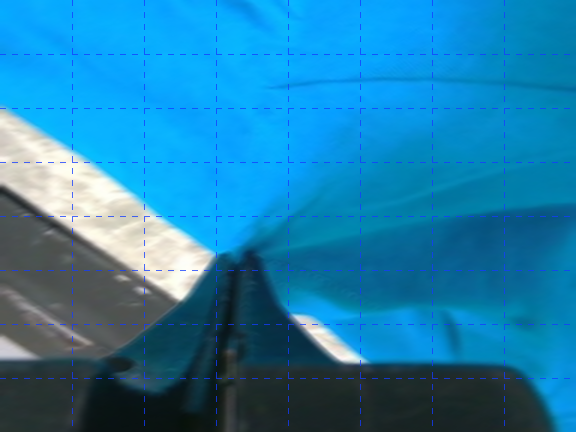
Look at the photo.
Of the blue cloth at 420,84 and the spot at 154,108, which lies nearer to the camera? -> The blue cloth at 420,84
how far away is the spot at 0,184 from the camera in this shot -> ~23 centimeters
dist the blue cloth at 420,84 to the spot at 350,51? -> ~2 centimeters
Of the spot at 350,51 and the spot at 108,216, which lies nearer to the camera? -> The spot at 350,51
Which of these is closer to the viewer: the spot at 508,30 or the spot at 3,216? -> The spot at 508,30
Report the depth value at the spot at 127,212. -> ~22 centimeters
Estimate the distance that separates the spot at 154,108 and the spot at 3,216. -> ~12 centimeters
